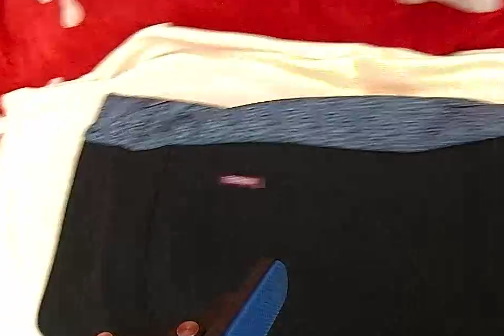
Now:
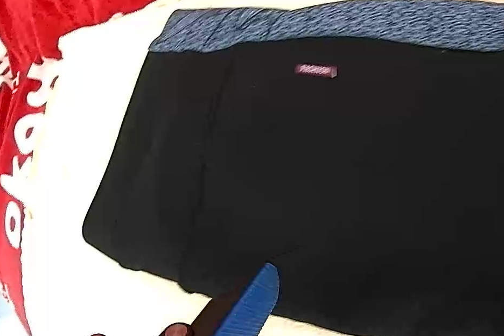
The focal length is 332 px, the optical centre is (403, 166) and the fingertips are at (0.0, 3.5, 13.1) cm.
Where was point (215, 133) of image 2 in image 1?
[149, 240]
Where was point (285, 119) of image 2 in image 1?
[214, 231]
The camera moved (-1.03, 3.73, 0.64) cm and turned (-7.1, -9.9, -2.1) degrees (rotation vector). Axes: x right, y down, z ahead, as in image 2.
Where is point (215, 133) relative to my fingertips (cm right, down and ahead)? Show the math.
Match in image 1: (149, 240)
Lens distortion: too large to triangulate
Estimated depth: about 16.5 cm
Right of the camera: about -10.6 cm
Down from the camera: about -1.9 cm
Offset = (right, down, depth) - fingertips = (-10.6, -1.9, 16.5) - (0.0, 3.5, 13.1) = (-10.6, -5.4, 3.4) cm
If I closed now, would that point be between the fingertips? no
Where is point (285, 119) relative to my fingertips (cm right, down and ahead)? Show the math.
Match in image 1: (214, 231)
Lens distortion: too large to triangulate
Estimated depth: about 16.8 cm
Right of the camera: about -6.3 cm
Down from the camera: about -2.5 cm
Offset = (right, down, depth) - fingertips = (-6.3, -2.5, 16.8) - (0.0, 3.5, 13.1) = (-6.3, -6.0, 3.7) cm
If I closed now, would that point be between the fingertips? no
